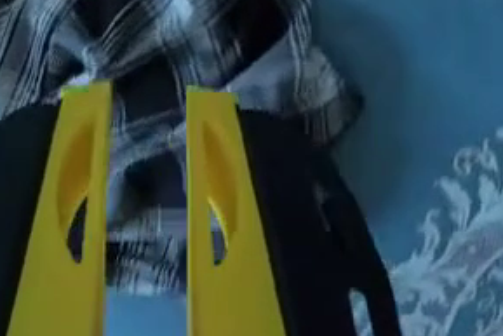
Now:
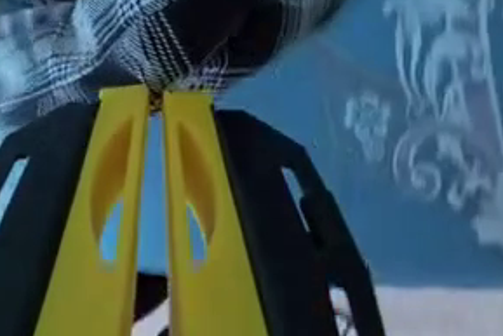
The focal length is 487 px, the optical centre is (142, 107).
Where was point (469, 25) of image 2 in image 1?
[439, 310]
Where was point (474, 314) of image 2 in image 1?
out of view
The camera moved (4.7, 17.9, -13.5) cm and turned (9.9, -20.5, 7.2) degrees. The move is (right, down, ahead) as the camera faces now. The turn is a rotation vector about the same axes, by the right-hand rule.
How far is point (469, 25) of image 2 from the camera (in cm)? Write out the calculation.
In image 1: (439, 310)
Lens distortion: too large to triangulate
Depth by eye ≈ 27.8 cm
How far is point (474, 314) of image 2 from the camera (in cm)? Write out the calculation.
In image 1: out of view, so can't triangulate
Depth by eye ≈ 72.7 cm
